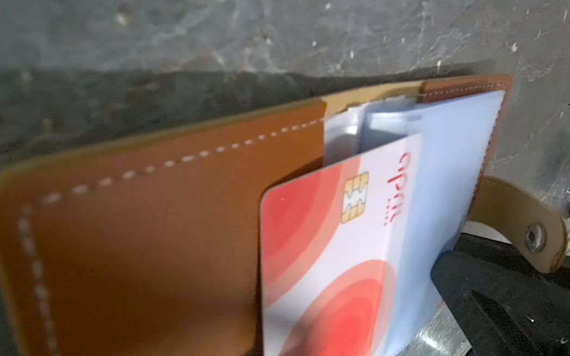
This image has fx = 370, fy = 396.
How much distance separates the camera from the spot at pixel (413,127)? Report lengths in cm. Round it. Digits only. 10
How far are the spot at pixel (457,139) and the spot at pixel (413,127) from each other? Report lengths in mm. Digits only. 30
